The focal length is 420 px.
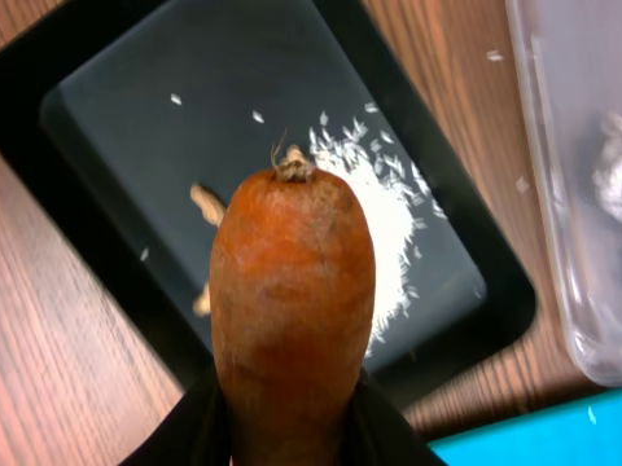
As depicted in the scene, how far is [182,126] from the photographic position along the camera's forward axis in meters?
0.237

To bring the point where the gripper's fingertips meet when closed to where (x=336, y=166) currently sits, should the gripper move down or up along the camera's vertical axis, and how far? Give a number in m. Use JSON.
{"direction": "up", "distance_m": 0.072}

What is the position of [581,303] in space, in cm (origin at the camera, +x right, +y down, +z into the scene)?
(16.3, 4.3, 26.2)

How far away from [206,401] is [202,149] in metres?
0.190

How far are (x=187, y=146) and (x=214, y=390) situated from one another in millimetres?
189

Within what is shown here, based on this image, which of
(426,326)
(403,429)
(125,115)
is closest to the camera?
(403,429)

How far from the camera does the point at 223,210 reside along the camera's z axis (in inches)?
9.55

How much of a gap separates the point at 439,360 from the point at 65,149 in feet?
0.826

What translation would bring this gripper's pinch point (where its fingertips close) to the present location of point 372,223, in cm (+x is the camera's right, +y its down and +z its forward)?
(4.2, -4.0, 15.4)

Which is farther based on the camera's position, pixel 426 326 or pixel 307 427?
pixel 426 326

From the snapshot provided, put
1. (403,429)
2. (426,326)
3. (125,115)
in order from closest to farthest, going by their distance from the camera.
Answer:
(403,429)
(125,115)
(426,326)

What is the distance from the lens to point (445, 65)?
0.794 feet

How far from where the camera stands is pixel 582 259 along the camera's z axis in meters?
0.255

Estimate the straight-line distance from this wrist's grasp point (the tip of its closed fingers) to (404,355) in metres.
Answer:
0.186

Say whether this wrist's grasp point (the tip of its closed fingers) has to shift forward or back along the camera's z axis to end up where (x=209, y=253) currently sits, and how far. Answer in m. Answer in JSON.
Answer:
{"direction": "forward", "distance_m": 0.155}

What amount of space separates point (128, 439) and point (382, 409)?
26.0 cm

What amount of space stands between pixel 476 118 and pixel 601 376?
0.181m

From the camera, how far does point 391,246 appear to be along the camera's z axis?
25.3cm

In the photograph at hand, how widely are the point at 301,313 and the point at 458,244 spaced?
0.209m

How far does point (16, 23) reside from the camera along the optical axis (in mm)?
226

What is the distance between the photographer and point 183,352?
248 mm

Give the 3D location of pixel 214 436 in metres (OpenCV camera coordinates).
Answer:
(-0.016, 0.034, 0.069)

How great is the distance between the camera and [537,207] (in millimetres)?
258

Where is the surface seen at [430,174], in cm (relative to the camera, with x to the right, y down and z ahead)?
(6.8, -3.4, 24.4)

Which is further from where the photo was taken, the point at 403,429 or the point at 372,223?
the point at 372,223

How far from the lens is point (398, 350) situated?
26.4cm

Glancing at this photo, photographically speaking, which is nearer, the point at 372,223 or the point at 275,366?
the point at 275,366
